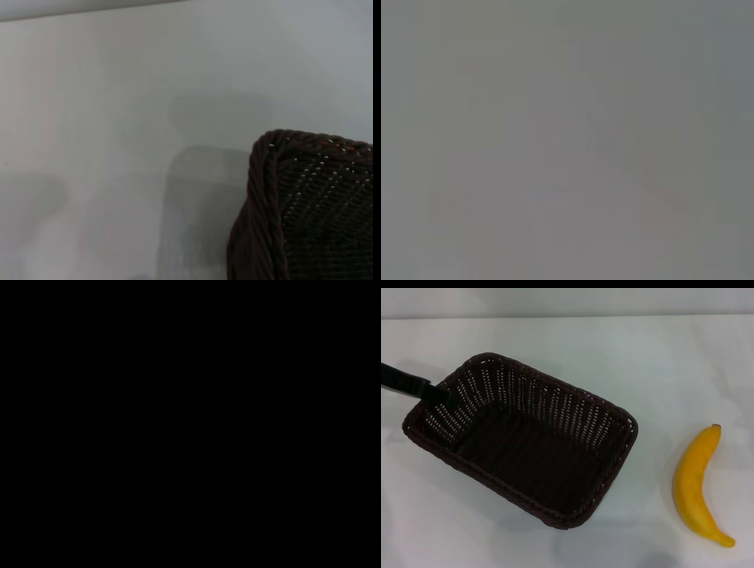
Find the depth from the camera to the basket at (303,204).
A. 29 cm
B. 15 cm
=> A.
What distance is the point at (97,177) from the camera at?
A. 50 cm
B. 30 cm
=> B.
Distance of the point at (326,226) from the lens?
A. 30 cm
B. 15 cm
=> A.
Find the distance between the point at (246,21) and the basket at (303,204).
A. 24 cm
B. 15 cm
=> A.
